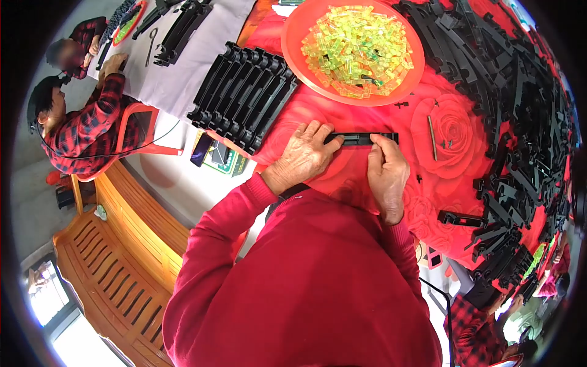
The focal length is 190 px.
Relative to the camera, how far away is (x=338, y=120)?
0.34 meters

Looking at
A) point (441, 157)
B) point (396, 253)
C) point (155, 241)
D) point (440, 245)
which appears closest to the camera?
point (396, 253)

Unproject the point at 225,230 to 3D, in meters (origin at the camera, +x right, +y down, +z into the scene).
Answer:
(-0.127, 0.068, 0.297)

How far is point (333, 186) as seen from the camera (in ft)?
1.23

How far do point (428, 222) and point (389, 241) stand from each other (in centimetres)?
17.7

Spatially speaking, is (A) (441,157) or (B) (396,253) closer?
(B) (396,253)

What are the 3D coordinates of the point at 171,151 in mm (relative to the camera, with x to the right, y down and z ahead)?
(-848, -260, 1012)

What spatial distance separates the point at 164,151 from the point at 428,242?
146.0 cm

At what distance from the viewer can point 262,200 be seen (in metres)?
0.31

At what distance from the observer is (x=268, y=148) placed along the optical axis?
368mm

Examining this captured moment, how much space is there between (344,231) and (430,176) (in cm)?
24.8

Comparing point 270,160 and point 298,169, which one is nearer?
point 298,169

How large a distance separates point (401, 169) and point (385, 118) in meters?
0.13

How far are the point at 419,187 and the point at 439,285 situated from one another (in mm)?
1174

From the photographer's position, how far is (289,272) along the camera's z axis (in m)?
0.21

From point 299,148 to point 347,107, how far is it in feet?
0.44

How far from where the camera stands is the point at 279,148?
1.201ft

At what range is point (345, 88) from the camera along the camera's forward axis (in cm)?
28.9

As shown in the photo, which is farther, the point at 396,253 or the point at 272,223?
the point at 272,223

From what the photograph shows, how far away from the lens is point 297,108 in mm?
342

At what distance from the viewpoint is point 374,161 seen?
0.28 m

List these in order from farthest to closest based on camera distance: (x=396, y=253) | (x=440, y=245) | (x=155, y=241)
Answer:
(x=155, y=241) > (x=440, y=245) > (x=396, y=253)

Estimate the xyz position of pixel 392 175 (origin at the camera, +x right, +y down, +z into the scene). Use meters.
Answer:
(0.137, -0.022, 0.256)
